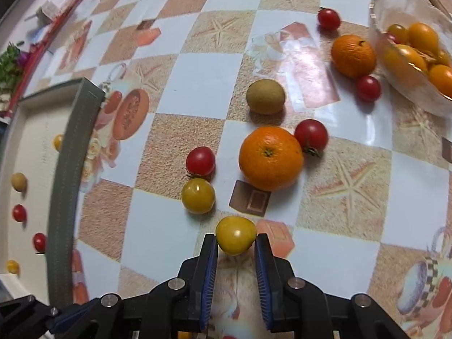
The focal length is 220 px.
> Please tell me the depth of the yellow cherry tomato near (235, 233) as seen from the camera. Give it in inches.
4.6 inches
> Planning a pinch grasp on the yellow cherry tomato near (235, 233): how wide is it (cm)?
2.2 centimetres
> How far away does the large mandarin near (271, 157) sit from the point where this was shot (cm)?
11.9 centimetres
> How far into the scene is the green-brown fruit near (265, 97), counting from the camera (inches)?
5.3 inches
